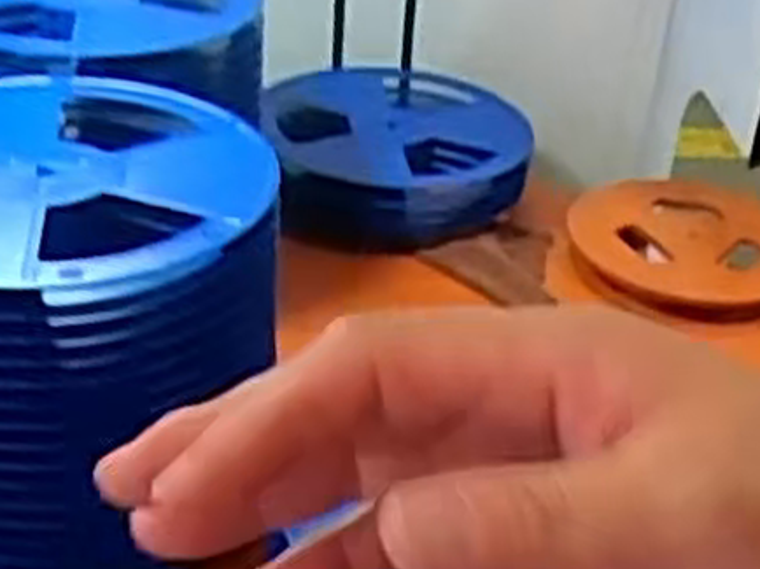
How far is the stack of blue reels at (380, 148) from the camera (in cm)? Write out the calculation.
Opposite edges: (267, 138), (534, 138)
Physical size ≈ 31.5 cm
Size in the image = 534 - 267 = 267 px
Focal length ≈ 1350 px
Depth = focal length × physical size / size in the image = 1350 × 31.5 / 267 = 159.3 cm
